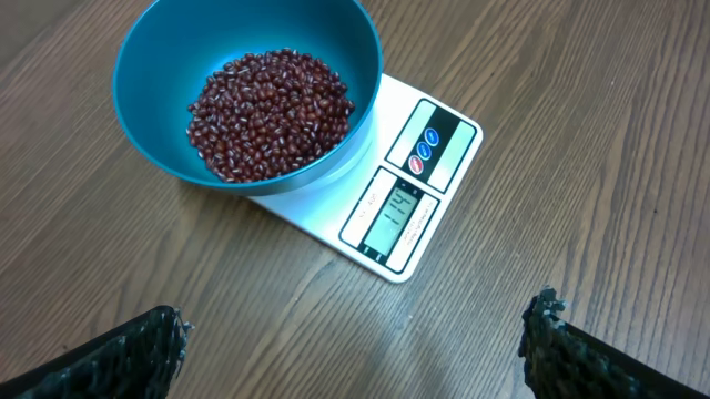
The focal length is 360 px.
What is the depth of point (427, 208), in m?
0.281
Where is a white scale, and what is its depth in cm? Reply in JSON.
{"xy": [371, 208], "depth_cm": 27.7}
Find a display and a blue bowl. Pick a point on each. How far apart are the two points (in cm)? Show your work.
Display: pixel (401, 204), depth ~ 28.0 cm
Blue bowl: pixel (191, 34), depth ~ 26.5 cm
Difference in the image plane ~ 20.1 cm
Depth difference = 28.0 - 26.5 = 1.5 cm
Total distance = sqrt(difference in the image plane**2 + depth difference**2) = sqrt(20.1**2 + 1.5**2) = 20.2 cm
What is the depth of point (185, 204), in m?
0.303
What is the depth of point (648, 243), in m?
0.285
